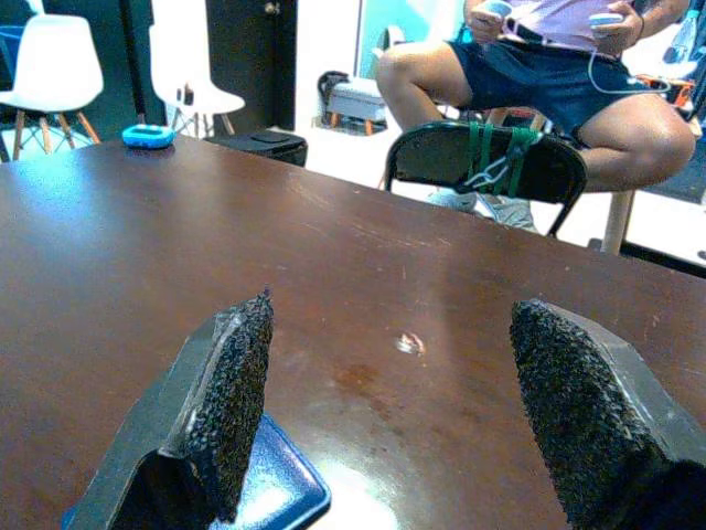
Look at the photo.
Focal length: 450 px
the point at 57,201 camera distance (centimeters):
53.0
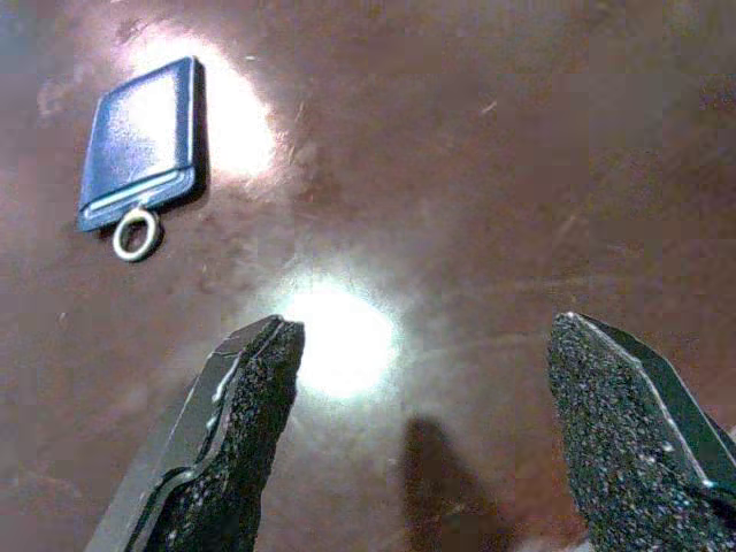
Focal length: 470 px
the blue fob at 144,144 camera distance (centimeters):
23.1
